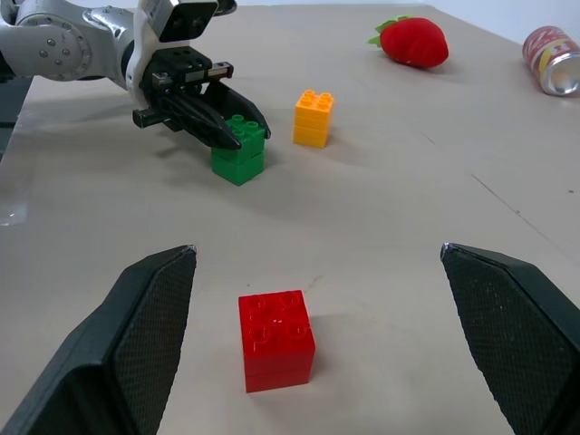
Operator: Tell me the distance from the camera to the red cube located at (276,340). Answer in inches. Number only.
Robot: 6
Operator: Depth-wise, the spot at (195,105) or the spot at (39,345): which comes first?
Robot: spot at (39,345)
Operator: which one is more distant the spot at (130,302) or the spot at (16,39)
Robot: spot at (16,39)
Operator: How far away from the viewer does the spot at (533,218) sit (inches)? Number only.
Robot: 11
